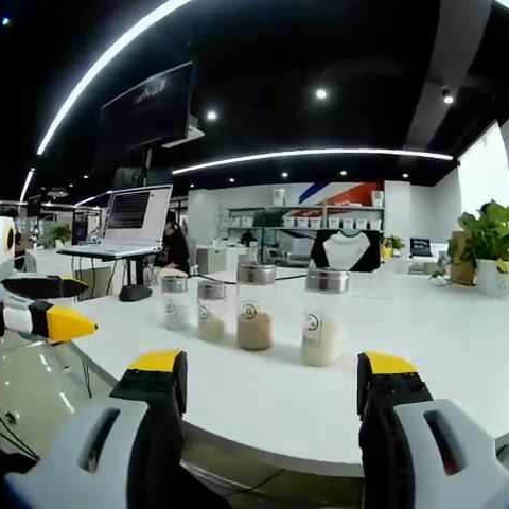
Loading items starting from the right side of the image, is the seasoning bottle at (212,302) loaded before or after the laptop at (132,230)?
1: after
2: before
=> 2
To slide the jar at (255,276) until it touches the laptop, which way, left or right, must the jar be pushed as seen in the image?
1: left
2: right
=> 1
